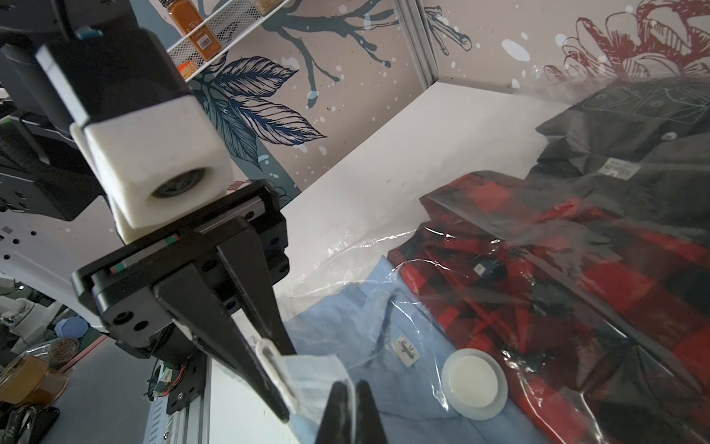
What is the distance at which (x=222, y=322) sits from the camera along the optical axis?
0.121 m

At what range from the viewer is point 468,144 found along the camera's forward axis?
526mm

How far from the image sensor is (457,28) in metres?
0.638

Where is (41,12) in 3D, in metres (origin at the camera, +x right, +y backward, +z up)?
(-0.136, -0.123, 0.084)

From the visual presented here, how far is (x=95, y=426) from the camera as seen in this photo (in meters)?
0.538

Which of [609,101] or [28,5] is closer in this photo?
[28,5]

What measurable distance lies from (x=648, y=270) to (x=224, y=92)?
0.745 metres

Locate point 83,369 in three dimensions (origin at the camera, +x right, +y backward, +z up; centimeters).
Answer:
(-68.6, -70.8, -34.8)

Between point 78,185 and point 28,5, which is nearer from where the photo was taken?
point 28,5

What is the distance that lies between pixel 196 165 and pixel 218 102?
2.256 ft

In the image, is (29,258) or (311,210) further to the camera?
(311,210)

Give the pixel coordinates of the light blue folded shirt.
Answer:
(402,421)

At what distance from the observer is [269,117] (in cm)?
71.3

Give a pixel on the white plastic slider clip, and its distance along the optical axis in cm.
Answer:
(271, 358), 12.3 cm

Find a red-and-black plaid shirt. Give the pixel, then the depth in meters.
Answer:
(650, 321), 0.229 meters

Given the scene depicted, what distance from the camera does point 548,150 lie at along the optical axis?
41.5cm

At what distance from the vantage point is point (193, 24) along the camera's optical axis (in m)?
0.495

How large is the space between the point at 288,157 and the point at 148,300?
0.679m

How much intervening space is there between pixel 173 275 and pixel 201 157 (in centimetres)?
7.1

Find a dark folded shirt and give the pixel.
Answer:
(650,150)

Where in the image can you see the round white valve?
(474, 384)

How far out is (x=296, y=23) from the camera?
2.138ft
